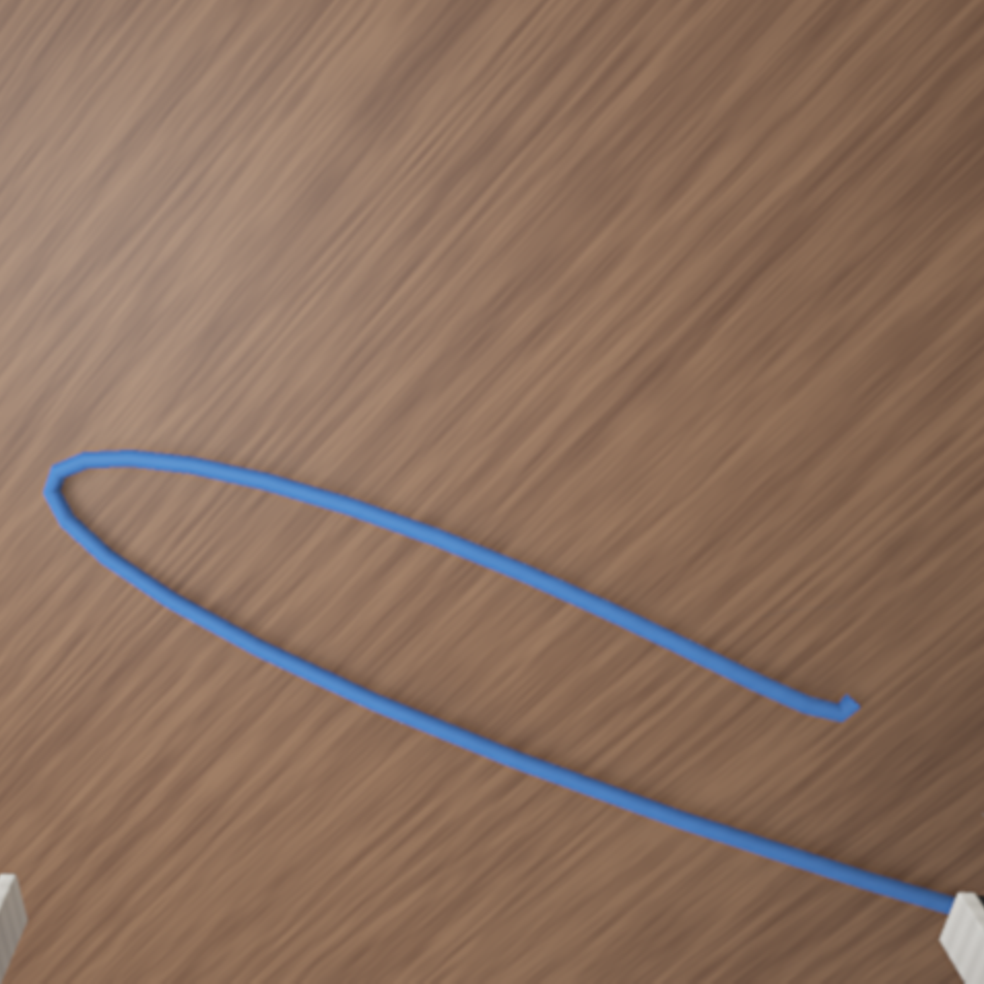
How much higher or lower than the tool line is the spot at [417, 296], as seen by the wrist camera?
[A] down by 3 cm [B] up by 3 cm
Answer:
[B]
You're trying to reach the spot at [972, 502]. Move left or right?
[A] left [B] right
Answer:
[B]
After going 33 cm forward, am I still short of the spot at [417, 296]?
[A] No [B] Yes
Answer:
[A]
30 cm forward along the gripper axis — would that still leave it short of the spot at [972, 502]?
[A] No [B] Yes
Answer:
[A]
